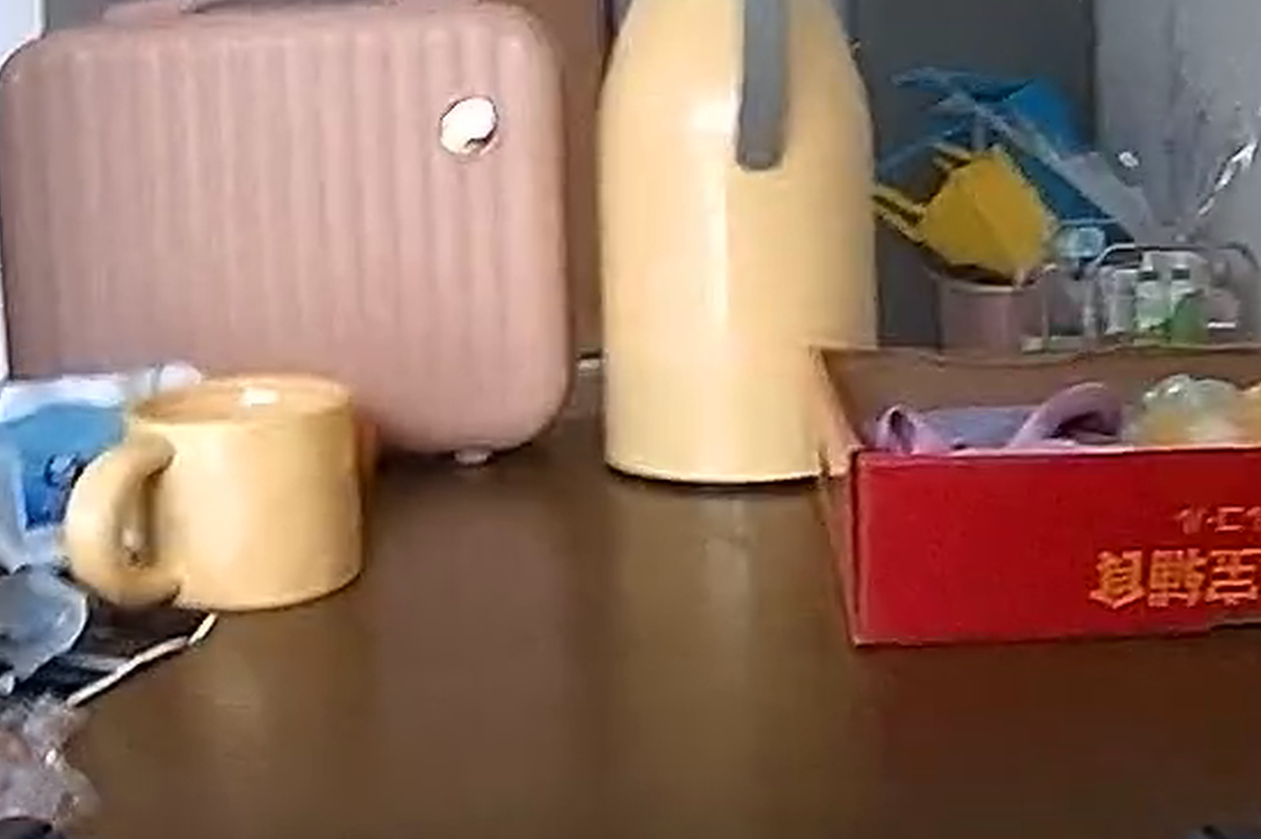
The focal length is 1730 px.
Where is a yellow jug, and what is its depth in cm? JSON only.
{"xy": [731, 206], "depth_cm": 82.5}
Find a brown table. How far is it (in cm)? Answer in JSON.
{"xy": [692, 805], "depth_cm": 49.1}
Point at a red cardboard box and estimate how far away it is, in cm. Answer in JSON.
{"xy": [1246, 540], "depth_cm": 59.7}
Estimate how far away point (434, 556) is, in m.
0.747
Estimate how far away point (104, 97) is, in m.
0.853
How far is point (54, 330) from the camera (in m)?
0.876
